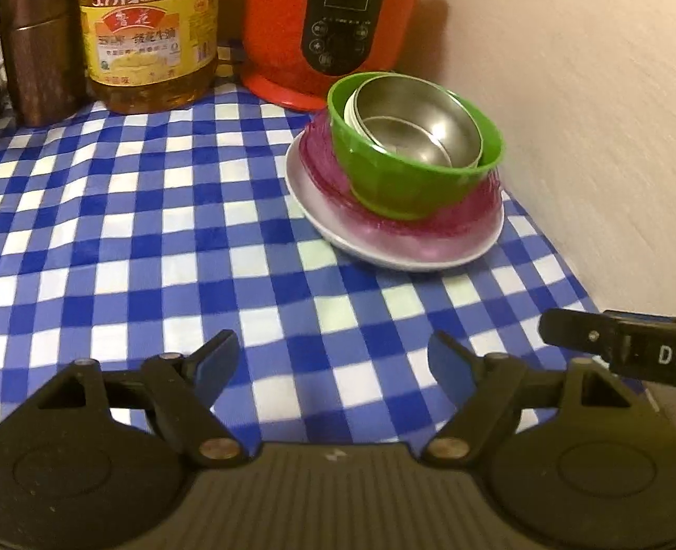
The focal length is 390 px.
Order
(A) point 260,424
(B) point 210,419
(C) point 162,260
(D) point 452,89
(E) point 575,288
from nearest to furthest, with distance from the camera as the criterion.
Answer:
(B) point 210,419
(A) point 260,424
(C) point 162,260
(E) point 575,288
(D) point 452,89

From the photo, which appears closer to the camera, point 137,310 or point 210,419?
point 210,419

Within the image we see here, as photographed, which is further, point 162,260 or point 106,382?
point 162,260

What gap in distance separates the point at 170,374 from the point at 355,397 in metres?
0.176

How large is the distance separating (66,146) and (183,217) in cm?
19.9

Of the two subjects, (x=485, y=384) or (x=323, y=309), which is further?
(x=323, y=309)

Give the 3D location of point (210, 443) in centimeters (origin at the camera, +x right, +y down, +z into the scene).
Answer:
(-2.3, 3.1, 6.3)

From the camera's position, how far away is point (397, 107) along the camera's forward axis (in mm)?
327

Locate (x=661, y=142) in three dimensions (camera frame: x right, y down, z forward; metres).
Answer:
(0.279, -0.105, 0.232)

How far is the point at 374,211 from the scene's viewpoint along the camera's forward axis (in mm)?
307

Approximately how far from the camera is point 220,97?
42.4 cm

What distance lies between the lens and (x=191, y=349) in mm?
244

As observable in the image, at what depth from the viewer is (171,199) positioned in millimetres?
321

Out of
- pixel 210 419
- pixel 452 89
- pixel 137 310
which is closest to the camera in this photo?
pixel 210 419

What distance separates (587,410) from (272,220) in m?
0.291

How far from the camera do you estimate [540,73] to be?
335mm

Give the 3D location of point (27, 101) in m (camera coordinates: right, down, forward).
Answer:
(-0.387, -0.205, 0.330)

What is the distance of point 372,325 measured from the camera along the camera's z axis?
281 millimetres

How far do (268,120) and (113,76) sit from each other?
0.191 m

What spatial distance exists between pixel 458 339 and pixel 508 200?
0.660 ft

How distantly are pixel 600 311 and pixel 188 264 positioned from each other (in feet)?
1.272

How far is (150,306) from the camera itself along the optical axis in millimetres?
255

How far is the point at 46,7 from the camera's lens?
0.261 metres
